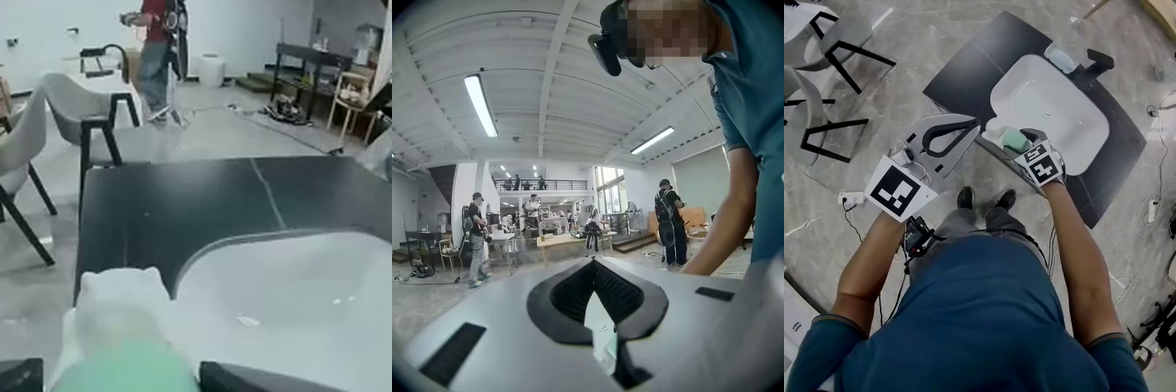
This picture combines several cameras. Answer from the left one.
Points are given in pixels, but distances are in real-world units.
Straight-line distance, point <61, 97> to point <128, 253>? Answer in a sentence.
A string stretched from point <61, 97> to point <128, 253> would measure 1147 mm.
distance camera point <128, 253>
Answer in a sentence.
From the viewpoint of this photo, point <128, 253> is 260 mm away.
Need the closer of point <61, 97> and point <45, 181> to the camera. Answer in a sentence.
Point <61, 97> and point <45, 181> differ in depth, and the closer of them is point <61, 97>.
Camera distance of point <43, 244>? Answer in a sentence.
The camera sees point <43, 244> at a depth of 1217 mm.
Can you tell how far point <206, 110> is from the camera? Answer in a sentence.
The camera sees point <206, 110> at a depth of 3527 mm.
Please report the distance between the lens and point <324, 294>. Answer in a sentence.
Point <324, 294> appears at a camera distance of 323 mm.
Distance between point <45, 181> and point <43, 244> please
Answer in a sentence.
The distance of point <45, 181> from point <43, 244> is about 721 mm.
